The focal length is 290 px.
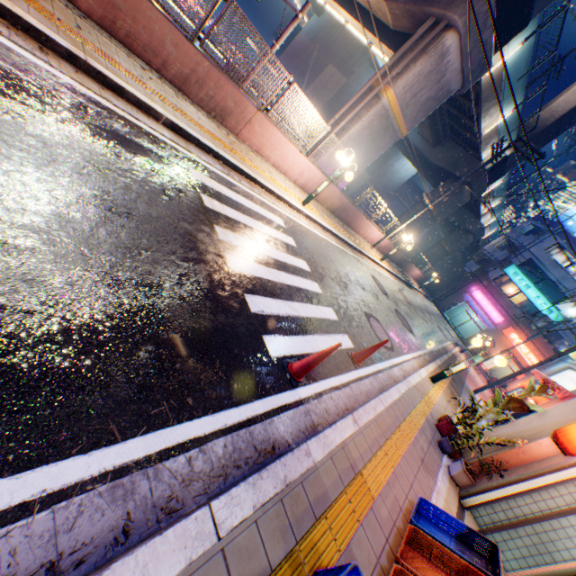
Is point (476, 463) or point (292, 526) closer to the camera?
point (292, 526)

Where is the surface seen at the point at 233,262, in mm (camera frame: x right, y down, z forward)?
(-894, -421, 4727)

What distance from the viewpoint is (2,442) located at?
161cm

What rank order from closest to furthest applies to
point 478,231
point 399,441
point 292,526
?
point 292,526
point 399,441
point 478,231

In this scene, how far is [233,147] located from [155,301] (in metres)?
6.53

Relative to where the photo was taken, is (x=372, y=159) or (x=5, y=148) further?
(x=372, y=159)

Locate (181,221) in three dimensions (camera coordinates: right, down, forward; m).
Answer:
(-1.58, -0.98, 4.27)

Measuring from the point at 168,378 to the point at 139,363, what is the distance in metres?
0.29

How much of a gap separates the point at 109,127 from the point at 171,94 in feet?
10.6

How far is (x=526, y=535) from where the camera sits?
16.5 ft

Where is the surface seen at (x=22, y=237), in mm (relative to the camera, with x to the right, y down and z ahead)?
(-2177, -418, 2365)

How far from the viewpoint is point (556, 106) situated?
789 inches

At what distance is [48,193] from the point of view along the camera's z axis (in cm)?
280

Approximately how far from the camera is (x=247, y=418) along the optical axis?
3.02m

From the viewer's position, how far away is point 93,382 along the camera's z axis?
2123mm

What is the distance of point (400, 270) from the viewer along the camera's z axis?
2706cm

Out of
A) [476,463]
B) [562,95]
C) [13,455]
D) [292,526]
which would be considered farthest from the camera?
[562,95]

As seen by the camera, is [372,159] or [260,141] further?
[372,159]

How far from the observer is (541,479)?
191 inches

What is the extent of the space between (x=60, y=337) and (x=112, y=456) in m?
0.94

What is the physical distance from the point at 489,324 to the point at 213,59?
3992 centimetres

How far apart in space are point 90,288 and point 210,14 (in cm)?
691

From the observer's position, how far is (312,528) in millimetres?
2561
